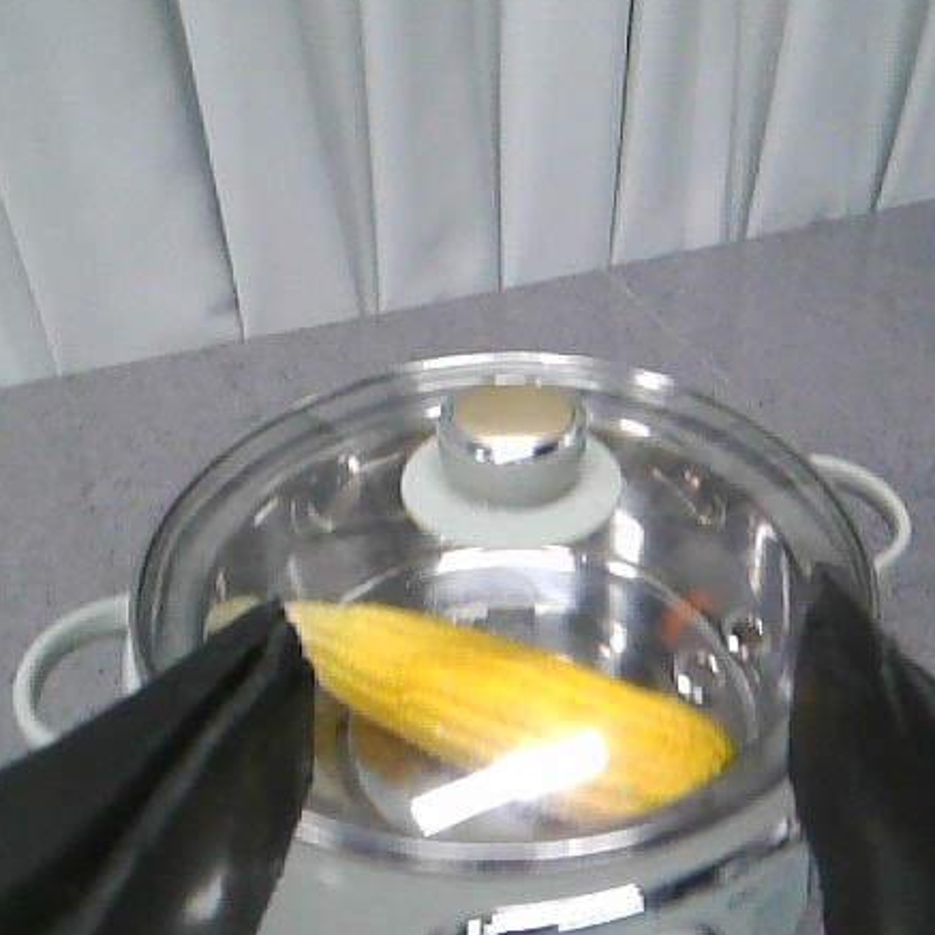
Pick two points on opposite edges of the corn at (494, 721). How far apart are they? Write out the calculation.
Real size: about 4.7 cm
Edge pixels: (477, 769), (522, 645)
Size in pixels = sqrt((522 - 477)^2 + (769 - 645)^2) = 132 px
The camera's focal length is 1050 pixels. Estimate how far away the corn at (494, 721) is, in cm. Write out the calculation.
Depth = focal length * real size / size in pixels = 1050 * 4.7 / 132 = 37.4 cm
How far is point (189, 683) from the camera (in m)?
0.09
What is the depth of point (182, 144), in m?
0.62
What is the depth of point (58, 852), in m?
0.07
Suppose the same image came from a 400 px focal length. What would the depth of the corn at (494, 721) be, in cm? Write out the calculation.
Depth = focal length * real size / size in pixels = 400 * 4.7 / 132 = 14.2 cm
